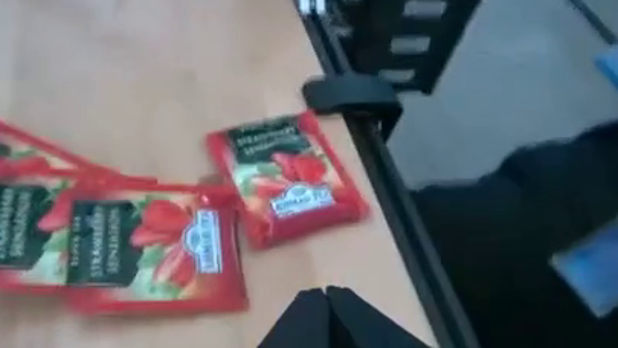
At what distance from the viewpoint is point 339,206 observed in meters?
0.25

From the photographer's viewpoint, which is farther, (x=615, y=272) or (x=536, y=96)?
(x=536, y=96)

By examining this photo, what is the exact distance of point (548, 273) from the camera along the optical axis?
0.52 meters

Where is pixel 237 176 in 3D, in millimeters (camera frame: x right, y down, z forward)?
(-37, 1, 253)

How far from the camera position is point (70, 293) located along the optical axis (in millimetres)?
191

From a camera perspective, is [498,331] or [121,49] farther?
[498,331]

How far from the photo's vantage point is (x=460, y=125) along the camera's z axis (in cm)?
152.6

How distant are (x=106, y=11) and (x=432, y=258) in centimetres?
26.0

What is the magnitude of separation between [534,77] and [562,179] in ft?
4.30

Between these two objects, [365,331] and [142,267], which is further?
[142,267]

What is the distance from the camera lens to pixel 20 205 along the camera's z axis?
8.13 inches

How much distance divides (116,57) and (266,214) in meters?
0.15

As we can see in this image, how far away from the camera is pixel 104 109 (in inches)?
10.73

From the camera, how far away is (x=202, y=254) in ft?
0.71

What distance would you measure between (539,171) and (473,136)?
0.93 m

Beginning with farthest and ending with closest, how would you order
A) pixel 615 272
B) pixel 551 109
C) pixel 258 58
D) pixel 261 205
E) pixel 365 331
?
1. pixel 551 109
2. pixel 615 272
3. pixel 258 58
4. pixel 261 205
5. pixel 365 331

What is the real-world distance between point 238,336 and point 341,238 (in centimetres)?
7.2

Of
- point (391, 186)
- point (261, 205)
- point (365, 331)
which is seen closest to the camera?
point (365, 331)

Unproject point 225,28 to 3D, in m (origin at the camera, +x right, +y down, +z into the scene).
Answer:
(-0.057, -0.097, 0.338)

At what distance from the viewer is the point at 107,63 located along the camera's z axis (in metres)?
0.30

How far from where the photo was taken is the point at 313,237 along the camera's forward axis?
0.800ft

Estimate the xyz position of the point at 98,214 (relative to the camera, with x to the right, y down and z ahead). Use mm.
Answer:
(-94, 18, 214)

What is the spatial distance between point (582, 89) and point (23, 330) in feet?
6.30
